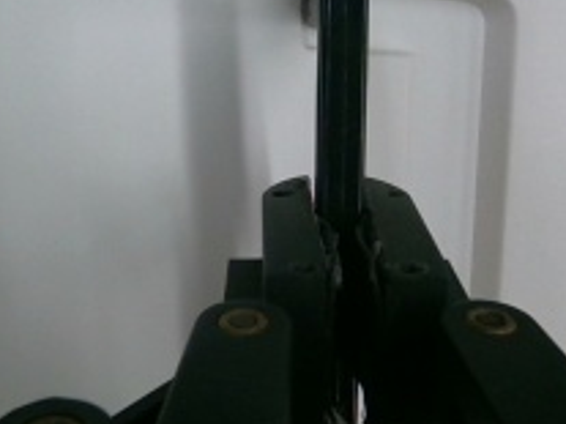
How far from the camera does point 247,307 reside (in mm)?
76

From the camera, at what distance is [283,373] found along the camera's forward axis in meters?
0.065

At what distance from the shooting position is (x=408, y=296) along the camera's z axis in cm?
7.8

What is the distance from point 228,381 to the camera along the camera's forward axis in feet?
0.209

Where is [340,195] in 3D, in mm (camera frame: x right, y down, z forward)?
(9, -3, 95)

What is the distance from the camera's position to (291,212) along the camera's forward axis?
0.320 feet

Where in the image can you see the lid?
[45,143]

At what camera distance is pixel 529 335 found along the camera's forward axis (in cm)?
7.1

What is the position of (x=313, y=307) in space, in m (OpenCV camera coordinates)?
(0.004, 0.013, 0.079)

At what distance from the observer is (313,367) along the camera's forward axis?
80mm

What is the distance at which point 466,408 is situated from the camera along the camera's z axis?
67 millimetres

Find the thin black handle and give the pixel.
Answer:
(340, 47)
